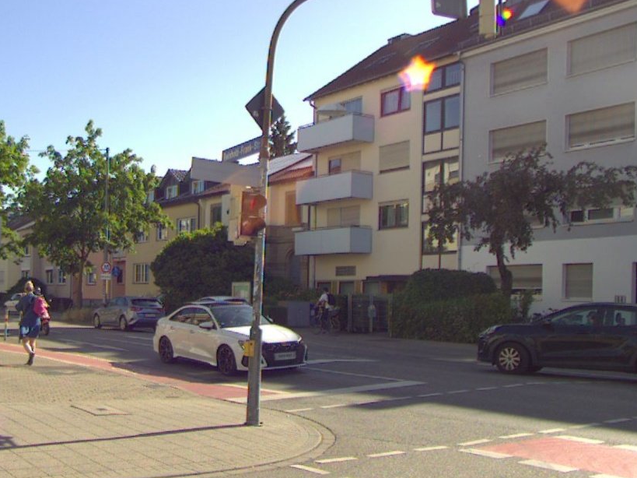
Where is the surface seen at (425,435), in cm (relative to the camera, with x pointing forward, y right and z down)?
(909, 117, 216)

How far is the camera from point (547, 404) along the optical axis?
11.5 metres

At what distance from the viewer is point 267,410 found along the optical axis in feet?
34.7

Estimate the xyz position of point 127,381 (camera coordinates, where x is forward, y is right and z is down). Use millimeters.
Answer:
(12213, -3134, 2247)

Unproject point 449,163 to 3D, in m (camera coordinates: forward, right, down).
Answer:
(40.28, 6.12, -3.46)

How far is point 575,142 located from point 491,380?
2062cm

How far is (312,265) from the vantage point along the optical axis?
144ft

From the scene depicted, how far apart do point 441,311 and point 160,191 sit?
1413 inches

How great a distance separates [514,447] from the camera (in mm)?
8386

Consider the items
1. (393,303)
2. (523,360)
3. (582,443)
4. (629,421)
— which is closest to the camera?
(582,443)

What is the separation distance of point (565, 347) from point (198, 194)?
3819 centimetres

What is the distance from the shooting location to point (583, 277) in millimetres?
32460

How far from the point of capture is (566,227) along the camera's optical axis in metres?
32.9

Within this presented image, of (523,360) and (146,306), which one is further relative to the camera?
(146,306)

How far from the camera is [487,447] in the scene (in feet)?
27.5

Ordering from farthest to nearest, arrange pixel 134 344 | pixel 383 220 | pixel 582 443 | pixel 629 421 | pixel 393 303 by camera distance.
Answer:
pixel 383 220, pixel 393 303, pixel 134 344, pixel 629 421, pixel 582 443

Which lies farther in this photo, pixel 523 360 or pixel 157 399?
pixel 523 360

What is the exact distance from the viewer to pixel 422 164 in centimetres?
3904

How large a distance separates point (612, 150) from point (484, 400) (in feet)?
72.3

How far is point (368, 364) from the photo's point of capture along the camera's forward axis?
54.5 ft

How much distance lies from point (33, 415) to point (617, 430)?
265 inches

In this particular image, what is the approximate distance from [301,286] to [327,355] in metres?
22.1
